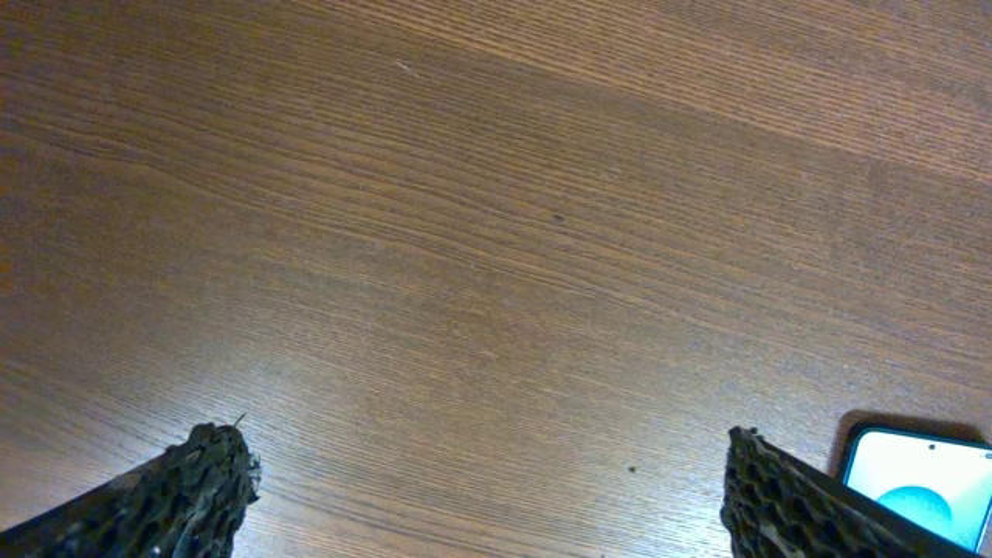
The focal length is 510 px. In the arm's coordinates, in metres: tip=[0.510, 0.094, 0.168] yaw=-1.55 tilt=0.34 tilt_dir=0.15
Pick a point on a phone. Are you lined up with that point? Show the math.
Phone: at (921, 473)
Going straight down, the gripper lands at: (510, 303)
Offset right in the picture ≈ 0.222 m
Offset up in the picture ≈ -0.088 m
Picture right, in the arm's axes = (cos(yaw), sin(yaw)) = (cos(-1.55), sin(-1.55)) = (0.021, -1.000)
Picture up, in the arm's axes = (-sin(yaw), cos(yaw)) = (1.000, 0.021)
Move = offset right · picture right + offset up · picture up = 0.222 · (0.021, -1.000) + (-0.088) · (1.000, 0.021) = (-0.083, -0.224) m
Goal = tip + move = (0.510, 0.094) + (-0.083, -0.224) = (0.427, -0.130) m
Length of the move = √((-0.083)² + (-0.224)²) = 0.239 m
Lined up (within 0.02 m)? 0.239 ≥ 0.02, so no
